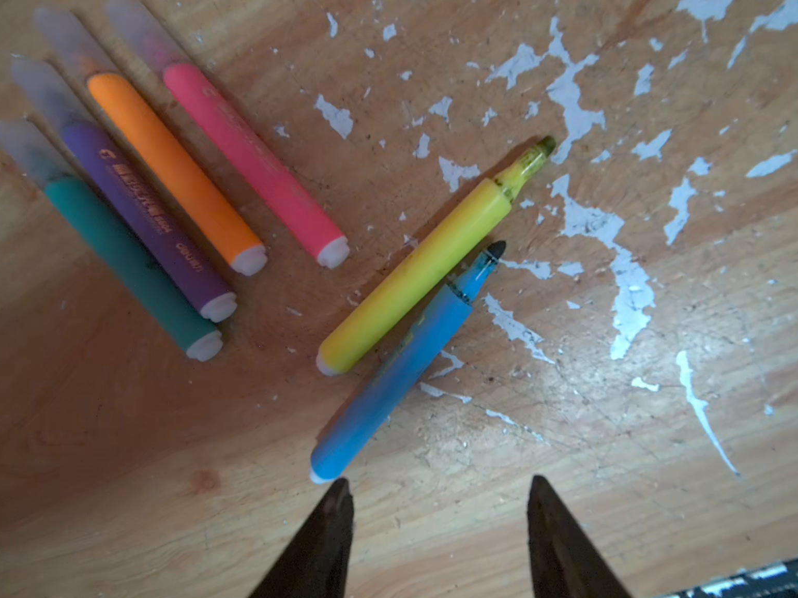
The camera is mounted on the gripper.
A puck slides from the pink pen near 222,123 horizontally toward the right border of the image. Will it go over the image's central vertical line?

Yes

Reading the image from right to left, which do you come to first, the pink pen near 222,123 or the yellow pen near 484,208?

The yellow pen

Which direction, left or right, do you sweep the pen cap near 74,44 to get it closer to the gripper, as the camera sees it?

Right

Looking at this photo directly, which side of the picture is the pen cap near 74,44 on, left or right?

Left

If pixels are streamed from the bottom row upward, does the pink pen near 222,123 arrive before the blue pen near 446,313?

No

